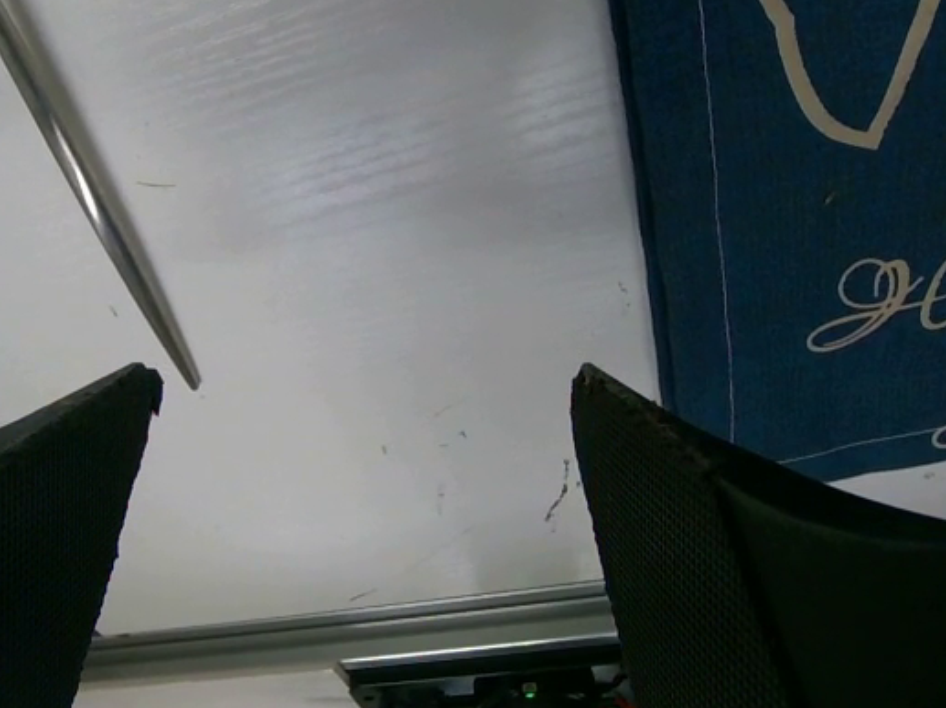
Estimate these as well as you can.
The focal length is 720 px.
- Could you estimate how far the placemat at (789, 125) is from the fingertips of the gripper? Answer in a sentence.
- The distance from the fingertips to the placemat at (789, 125) is 13.5cm.
- Could you estimate how far the thin silver utensil at (57, 143) is from the fingertips of the gripper? Answer in a sentence.
- The distance from the fingertips to the thin silver utensil at (57, 143) is 12.0cm.
